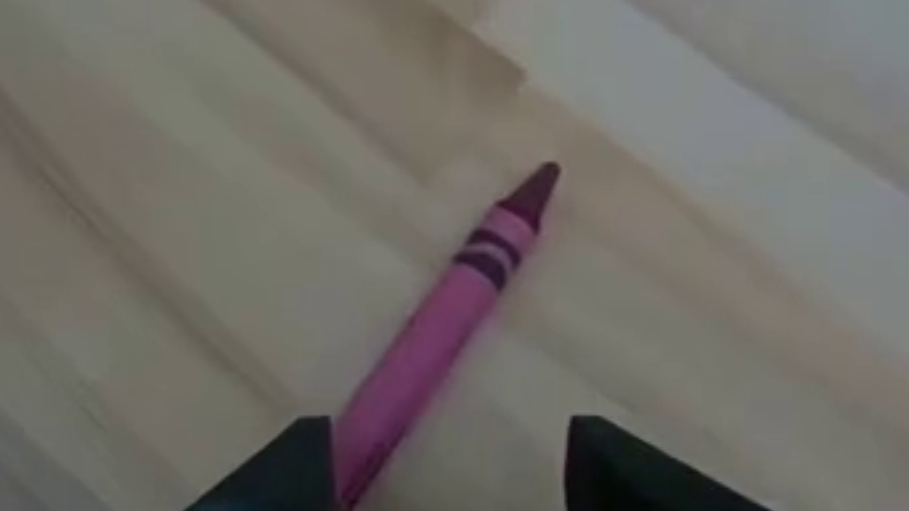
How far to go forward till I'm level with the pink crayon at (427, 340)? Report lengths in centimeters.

1.3 cm

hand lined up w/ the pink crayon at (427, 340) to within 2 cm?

Yes

